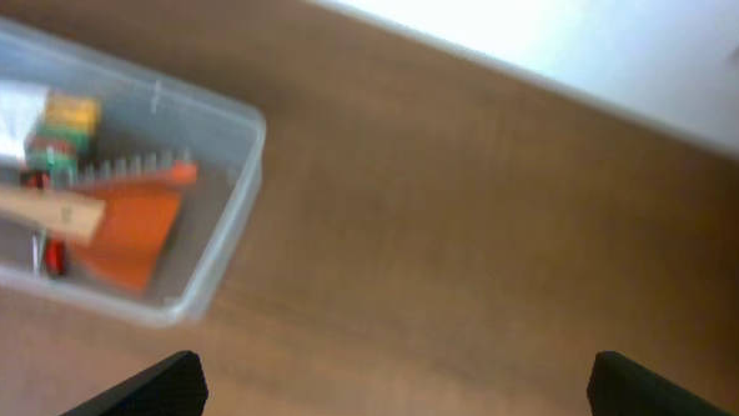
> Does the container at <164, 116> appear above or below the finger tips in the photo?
Above.
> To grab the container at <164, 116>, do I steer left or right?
Left.
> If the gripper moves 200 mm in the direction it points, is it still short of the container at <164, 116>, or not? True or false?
True.
